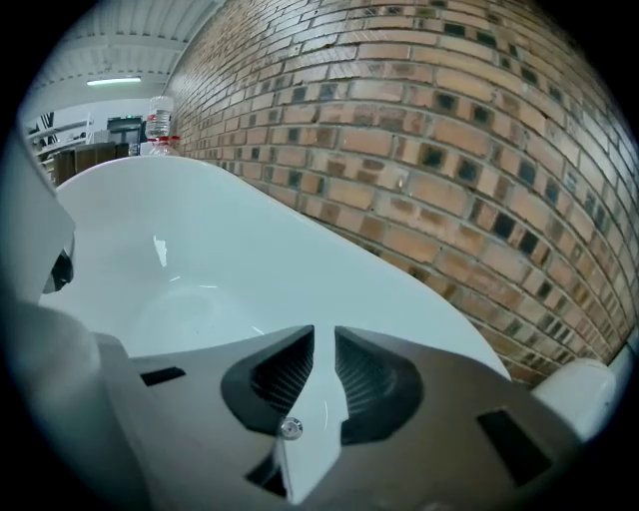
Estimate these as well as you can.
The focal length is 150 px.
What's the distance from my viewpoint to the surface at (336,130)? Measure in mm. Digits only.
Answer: 285
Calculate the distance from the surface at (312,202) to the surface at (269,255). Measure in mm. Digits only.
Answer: 196
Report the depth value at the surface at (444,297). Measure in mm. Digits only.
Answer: 275
